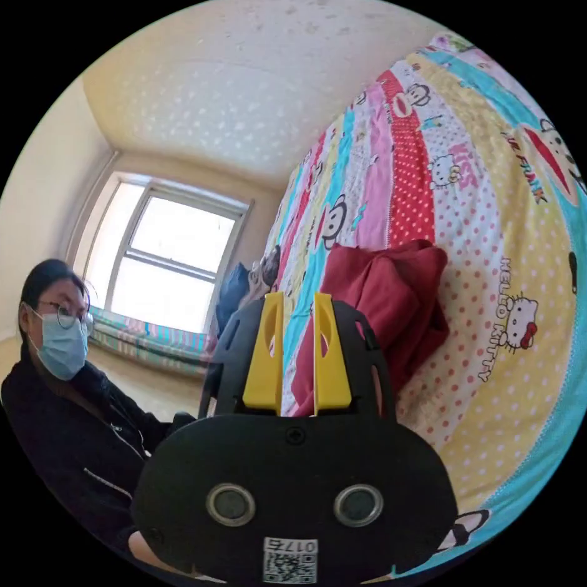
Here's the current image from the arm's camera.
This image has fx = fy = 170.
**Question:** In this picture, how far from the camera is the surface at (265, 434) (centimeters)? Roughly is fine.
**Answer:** 4 centimetres from the camera.

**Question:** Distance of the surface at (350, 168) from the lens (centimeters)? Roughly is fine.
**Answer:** Around 50 centimetres.

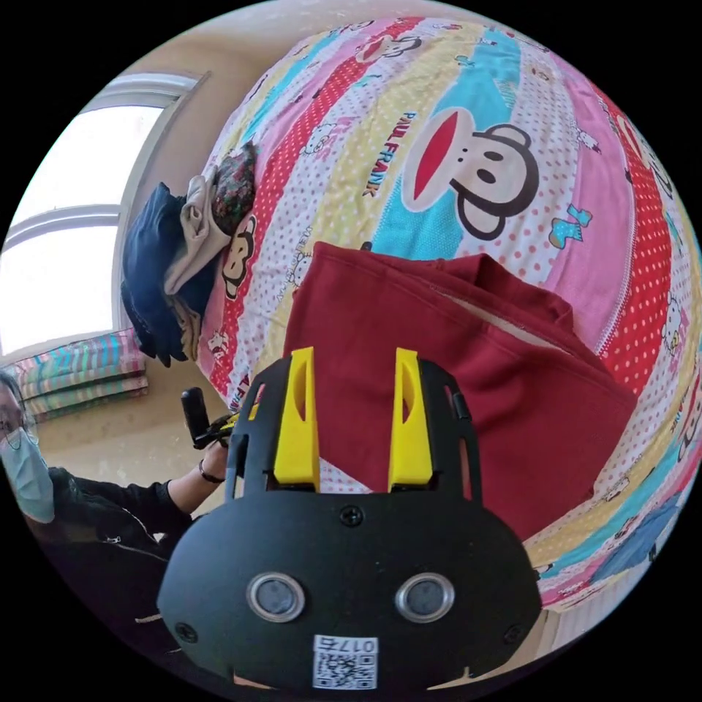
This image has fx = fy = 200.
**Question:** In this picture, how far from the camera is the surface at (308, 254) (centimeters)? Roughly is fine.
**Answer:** 31 centimetres from the camera.

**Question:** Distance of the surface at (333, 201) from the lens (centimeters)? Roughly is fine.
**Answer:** Around 26 centimetres.

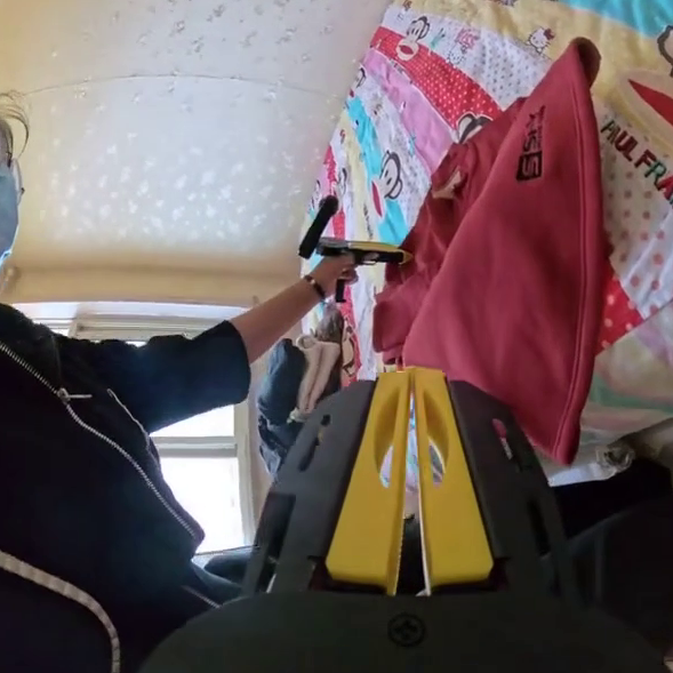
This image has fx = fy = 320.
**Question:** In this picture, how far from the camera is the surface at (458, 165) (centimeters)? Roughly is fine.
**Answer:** 47 centimetres from the camera.

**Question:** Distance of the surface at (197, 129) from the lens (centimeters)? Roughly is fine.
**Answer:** Around 144 centimetres.

